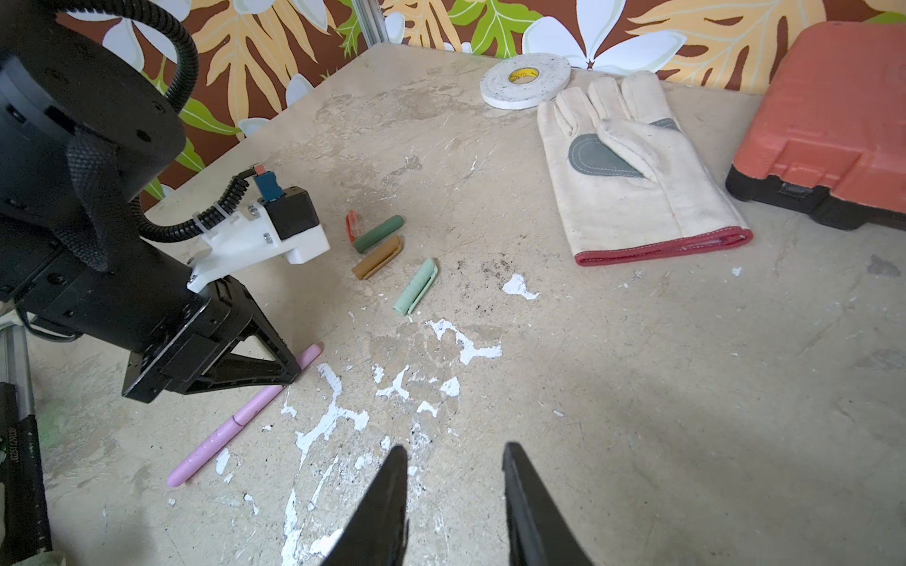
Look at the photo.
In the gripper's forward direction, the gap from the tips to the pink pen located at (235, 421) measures 12.0 cm.
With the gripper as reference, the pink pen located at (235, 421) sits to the left.
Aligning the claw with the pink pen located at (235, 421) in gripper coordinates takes 17.7 cm left and 12.1 cm down.
